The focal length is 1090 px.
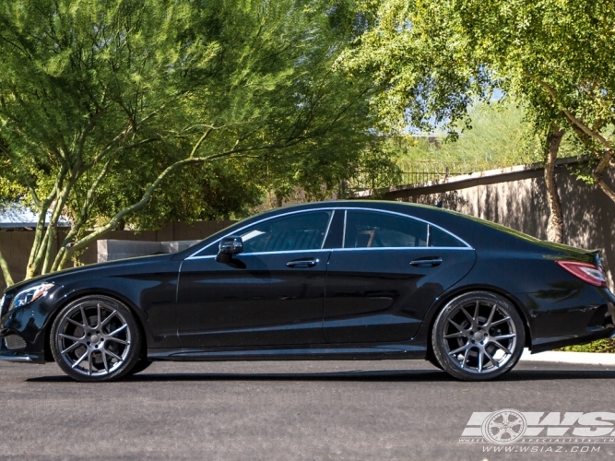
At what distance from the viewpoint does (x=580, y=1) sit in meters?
14.5

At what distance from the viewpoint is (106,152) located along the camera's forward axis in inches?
728

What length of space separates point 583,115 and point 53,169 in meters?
10.5

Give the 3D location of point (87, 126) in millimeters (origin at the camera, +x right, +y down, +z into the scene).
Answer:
(-3563, -1677, 17633)

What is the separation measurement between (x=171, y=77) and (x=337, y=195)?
34.7ft

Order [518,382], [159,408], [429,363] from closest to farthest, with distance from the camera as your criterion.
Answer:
[159,408] → [518,382] → [429,363]

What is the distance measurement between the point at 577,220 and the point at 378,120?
4.18 metres

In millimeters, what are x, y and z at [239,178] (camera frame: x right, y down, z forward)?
(-1677, -1280, 26809)

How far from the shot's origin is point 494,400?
756 centimetres

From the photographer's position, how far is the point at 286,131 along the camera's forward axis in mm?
19859

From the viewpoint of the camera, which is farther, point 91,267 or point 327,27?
point 327,27

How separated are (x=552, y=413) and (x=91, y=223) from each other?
20.0m

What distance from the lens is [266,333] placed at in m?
8.90

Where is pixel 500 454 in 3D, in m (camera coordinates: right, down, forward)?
(1.03, 1.20, 5.85)

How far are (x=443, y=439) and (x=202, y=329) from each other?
3.21 m

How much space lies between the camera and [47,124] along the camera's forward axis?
1696 centimetres

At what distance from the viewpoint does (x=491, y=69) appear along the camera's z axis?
15.6m

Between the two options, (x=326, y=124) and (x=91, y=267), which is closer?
(x=91, y=267)

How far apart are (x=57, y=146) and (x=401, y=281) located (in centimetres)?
1053

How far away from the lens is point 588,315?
883 cm

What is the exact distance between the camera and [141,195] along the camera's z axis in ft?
80.9

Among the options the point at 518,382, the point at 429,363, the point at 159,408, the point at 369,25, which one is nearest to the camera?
the point at 159,408

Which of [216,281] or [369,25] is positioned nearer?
[216,281]
